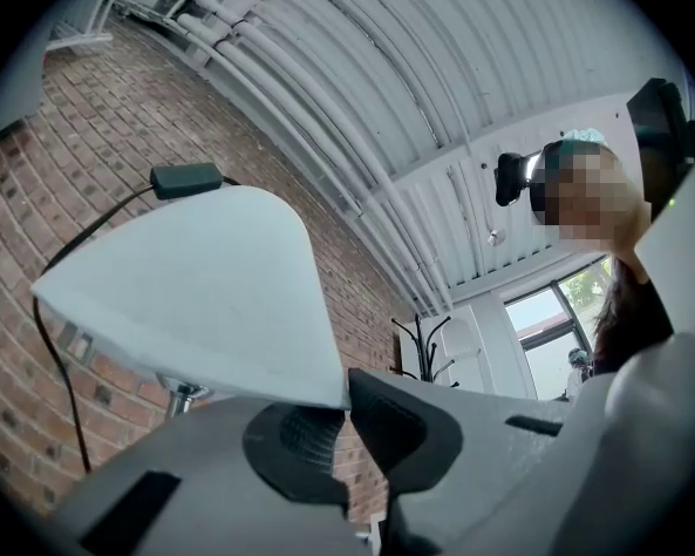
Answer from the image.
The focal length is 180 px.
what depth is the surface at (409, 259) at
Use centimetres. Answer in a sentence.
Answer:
The camera sees the surface at (409, 259) at a depth of 158.7 cm.
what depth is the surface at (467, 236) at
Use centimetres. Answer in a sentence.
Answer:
The camera sees the surface at (467, 236) at a depth of 180.4 cm.
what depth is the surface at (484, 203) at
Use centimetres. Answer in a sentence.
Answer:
The camera sees the surface at (484, 203) at a depth of 146.3 cm.
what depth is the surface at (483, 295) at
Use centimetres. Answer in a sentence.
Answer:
The camera sees the surface at (483, 295) at a depth of 214.8 cm.
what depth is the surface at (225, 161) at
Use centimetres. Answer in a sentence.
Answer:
The camera sees the surface at (225, 161) at a depth of 60.1 cm.
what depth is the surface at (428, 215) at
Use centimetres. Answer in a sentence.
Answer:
The camera sees the surface at (428, 215) at a depth of 167.0 cm.
